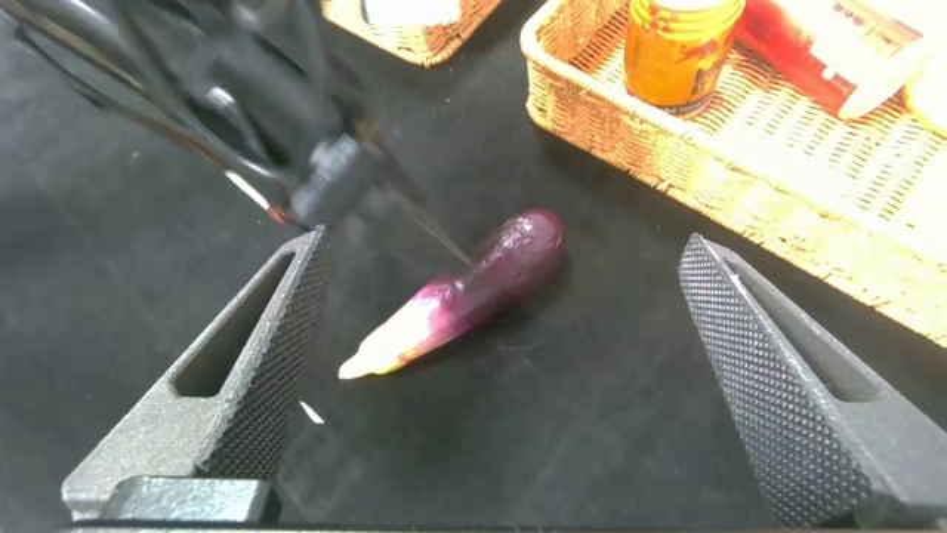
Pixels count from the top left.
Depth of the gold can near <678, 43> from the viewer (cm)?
The gold can near <678, 43> sits about 28.5 cm away.
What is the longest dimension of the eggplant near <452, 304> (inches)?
I'd guess 6.1 in.
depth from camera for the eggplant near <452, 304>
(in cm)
29.4 cm or so.
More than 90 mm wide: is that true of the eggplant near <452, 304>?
no
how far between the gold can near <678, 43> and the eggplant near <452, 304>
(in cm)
Looks like 20.7 cm.
